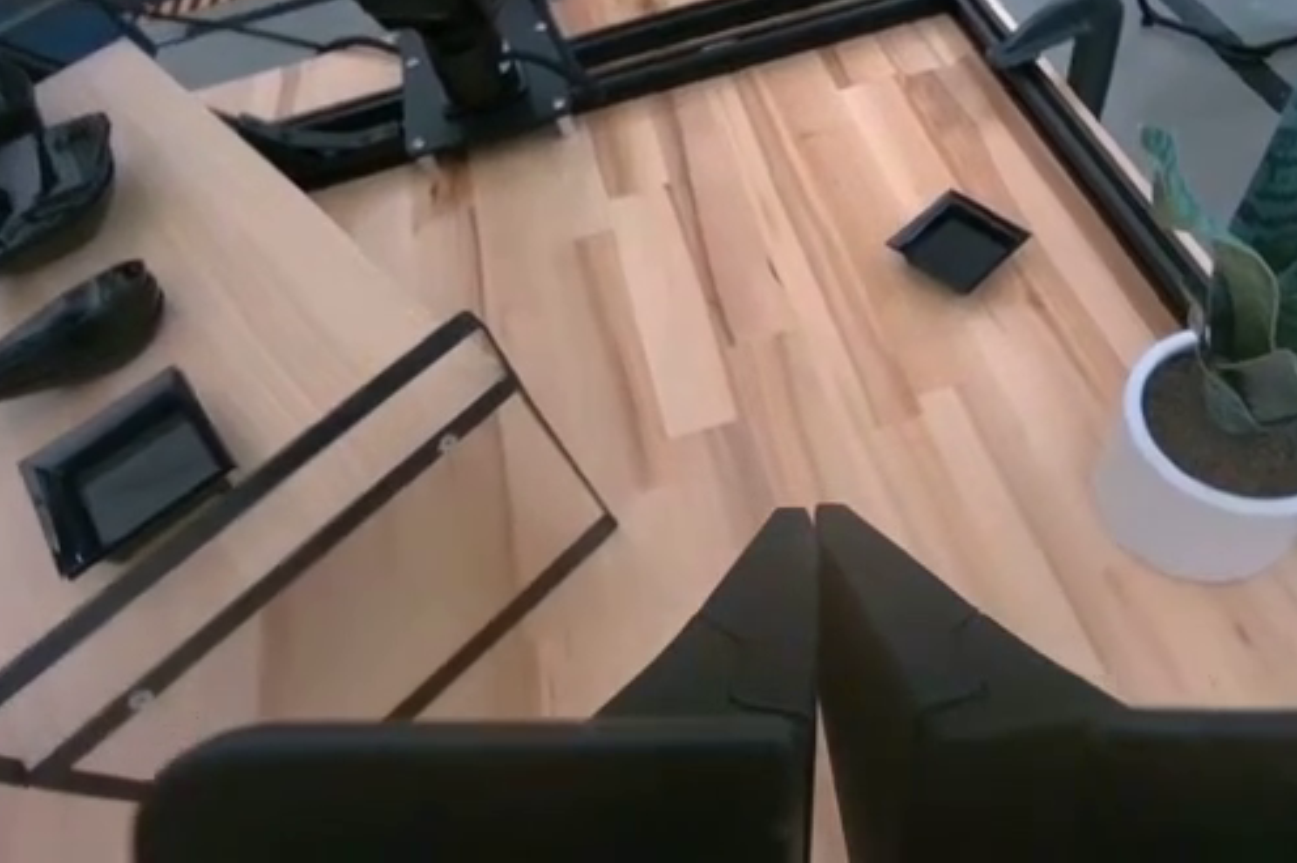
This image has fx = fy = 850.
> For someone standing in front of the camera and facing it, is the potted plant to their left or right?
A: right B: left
B: left
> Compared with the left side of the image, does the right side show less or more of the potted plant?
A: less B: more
B: more
